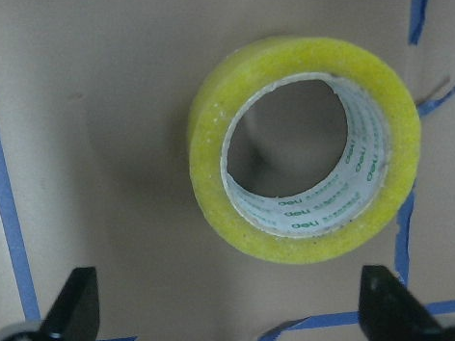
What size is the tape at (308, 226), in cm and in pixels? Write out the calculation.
True size ≈ 11.1 cm
Opposite edges: (189, 145), (418, 156)
Size in pixels = sqrt((418 - 189)^2 + (156 - 145)^2) = 229 px
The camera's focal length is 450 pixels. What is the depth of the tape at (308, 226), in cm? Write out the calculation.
Distance = focal length * true size / size in pixels = 450 * 11.1 / 229 = 21.8 cm
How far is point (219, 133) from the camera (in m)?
0.206
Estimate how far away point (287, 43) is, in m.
0.197
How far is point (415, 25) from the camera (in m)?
0.244
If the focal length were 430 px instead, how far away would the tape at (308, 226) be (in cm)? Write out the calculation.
Distance = focal length * true size / size in pixels = 430 * 11.1 / 229 = 20.8 cm
